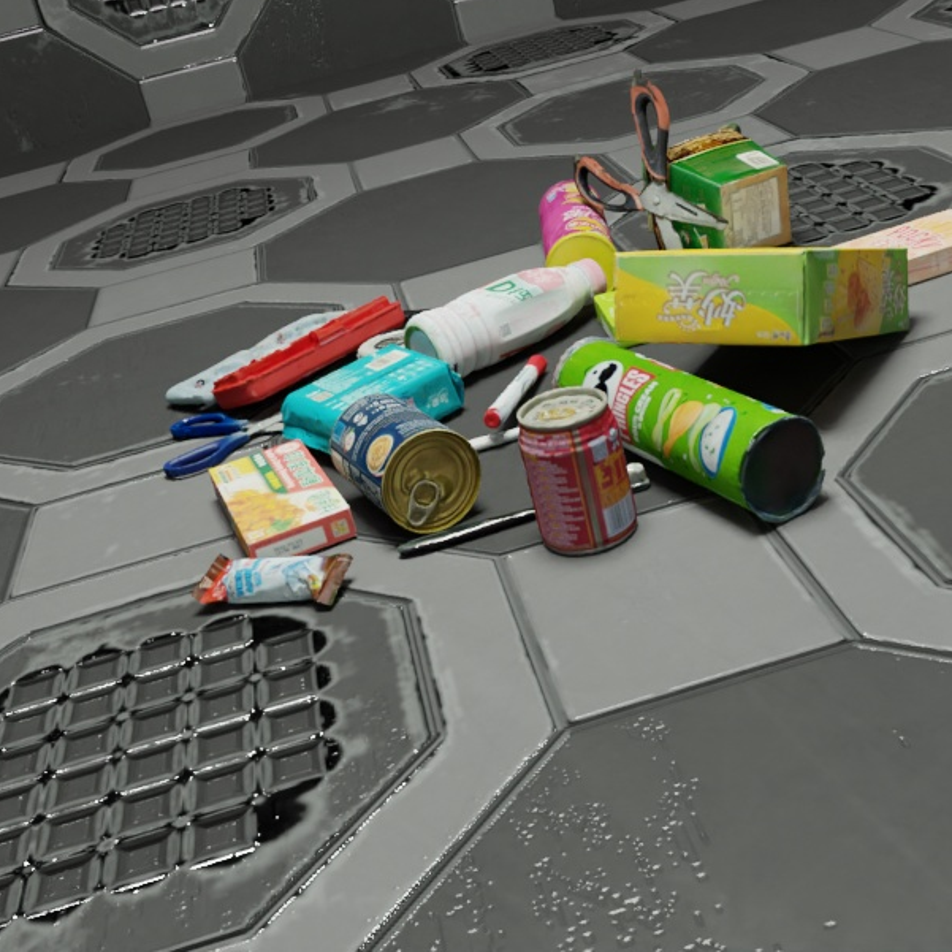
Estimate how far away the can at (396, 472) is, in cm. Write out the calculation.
Edges: (349, 405), (467, 514)
Physical size across the view ≈ 11.6 cm
Size in the image = sqrt((467 - 349)^2 + (514 - 405)^2) = 161 px
Focal length ≈ 1450 px
Distance from the camera = focal length * physical size / size in the image = 1450 * 11.6 / 161 = 104.5 cm
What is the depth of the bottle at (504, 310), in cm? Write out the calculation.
Edges: (411, 349), (601, 267)
Physical size across the view ≈ 18.5 cm
Size in the image = sqrt((601 - 411)^2 + (349 - 267)^2) = 207 px
Distance from the camera = focal length * physical size / size in the image = 1450 * 18.5 / 207 = 129.6 cm
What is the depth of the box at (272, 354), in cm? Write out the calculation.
Edges: (179, 407), (388, 297)
Physical size across the view ≈ 22.5 cm
Size in the image = sqrt((388 - 179)^2 + (407 - 297)^2) = 236 px
Distance from the camera = focal length * physical size / size in the image = 1450 * 22.5 / 236 = 138.2 cm
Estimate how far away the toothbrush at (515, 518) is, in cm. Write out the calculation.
Edges: (397, 548), (649, 475)
Physical size across the view ≈ 18.1 cm
Size in the image = sqrt((649 - 397)^2 + (548 - 475)^2) = 262 px
Distance from the camera = focal length * physical size / size in the image = 1450 * 18.1 / 262 = 100.2 cm
